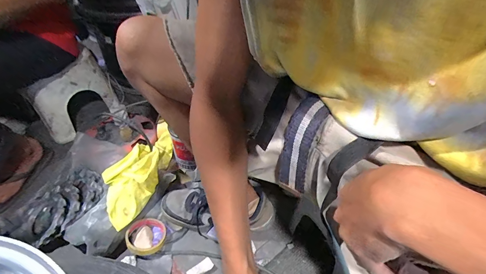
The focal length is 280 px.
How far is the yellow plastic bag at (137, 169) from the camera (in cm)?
72.5
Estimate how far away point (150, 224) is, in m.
0.628
